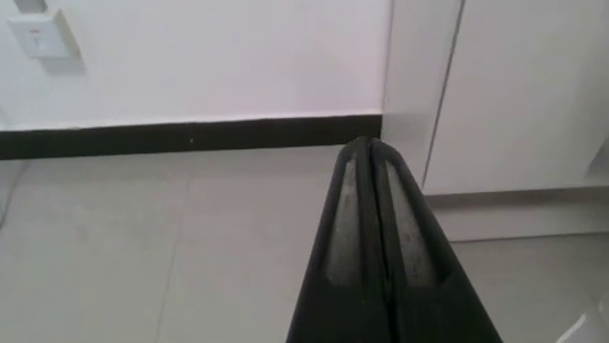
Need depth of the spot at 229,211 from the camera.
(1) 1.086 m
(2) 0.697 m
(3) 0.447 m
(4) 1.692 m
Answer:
(2)
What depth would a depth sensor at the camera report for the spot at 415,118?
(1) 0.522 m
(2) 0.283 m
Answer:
(1)
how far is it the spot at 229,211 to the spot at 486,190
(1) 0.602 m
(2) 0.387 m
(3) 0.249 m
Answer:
(2)
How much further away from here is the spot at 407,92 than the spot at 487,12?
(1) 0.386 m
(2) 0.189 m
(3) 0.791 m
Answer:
(2)
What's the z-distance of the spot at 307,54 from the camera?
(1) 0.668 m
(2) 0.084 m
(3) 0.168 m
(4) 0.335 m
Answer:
(1)
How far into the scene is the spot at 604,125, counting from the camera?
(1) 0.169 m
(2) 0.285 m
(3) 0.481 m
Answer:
(3)
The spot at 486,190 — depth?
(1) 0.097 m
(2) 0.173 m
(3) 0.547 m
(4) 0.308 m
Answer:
(3)
